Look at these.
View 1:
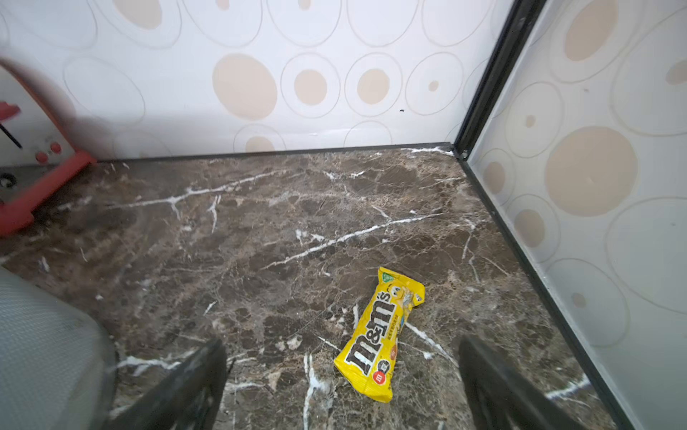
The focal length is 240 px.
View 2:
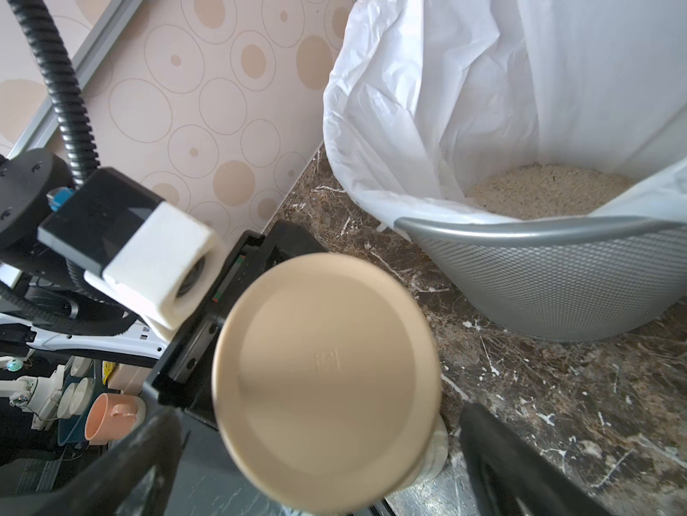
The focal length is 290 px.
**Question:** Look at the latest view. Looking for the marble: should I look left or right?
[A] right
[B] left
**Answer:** A

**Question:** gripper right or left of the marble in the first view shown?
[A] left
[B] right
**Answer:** B

